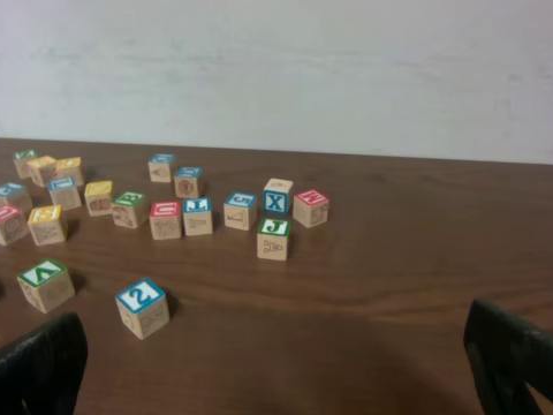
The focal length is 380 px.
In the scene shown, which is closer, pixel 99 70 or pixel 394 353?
pixel 394 353

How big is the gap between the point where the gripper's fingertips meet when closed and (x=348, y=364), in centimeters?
20.9

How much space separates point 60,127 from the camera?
2.088 ft

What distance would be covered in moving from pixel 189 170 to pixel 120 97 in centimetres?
22.3

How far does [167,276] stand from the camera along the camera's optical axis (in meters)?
0.357

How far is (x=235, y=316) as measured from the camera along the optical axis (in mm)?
316

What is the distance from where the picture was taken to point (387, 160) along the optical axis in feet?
1.948

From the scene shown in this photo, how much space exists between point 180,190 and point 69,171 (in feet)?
0.513

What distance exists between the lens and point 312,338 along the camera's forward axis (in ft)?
0.979

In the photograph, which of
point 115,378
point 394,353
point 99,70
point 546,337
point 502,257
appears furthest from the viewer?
point 99,70

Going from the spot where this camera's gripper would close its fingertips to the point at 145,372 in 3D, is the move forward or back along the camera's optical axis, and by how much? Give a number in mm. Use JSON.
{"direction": "forward", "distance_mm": 174}

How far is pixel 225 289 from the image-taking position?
343mm

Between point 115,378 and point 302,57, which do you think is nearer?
point 115,378

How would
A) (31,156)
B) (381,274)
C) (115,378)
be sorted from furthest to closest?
(31,156) > (381,274) > (115,378)

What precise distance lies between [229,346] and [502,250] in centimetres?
30.6

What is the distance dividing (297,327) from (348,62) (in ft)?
1.304

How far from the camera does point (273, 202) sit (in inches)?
17.65

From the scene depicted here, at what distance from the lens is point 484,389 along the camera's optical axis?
88 mm

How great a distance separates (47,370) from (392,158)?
587 mm

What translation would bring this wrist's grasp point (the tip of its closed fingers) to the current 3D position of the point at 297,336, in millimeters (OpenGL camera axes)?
(20, -69, -205)

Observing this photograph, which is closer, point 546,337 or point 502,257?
point 546,337

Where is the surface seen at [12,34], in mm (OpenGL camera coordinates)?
(-410, 269, -562)

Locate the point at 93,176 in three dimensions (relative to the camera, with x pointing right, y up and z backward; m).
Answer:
(-0.263, 0.044, -0.530)

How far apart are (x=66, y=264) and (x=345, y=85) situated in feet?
1.438

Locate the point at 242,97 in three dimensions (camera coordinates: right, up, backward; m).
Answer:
(-0.053, 0.172, -0.583)

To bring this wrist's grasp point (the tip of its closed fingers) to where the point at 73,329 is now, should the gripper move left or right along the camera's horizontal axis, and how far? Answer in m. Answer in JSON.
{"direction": "left", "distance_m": 0.045}

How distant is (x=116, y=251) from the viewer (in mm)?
386
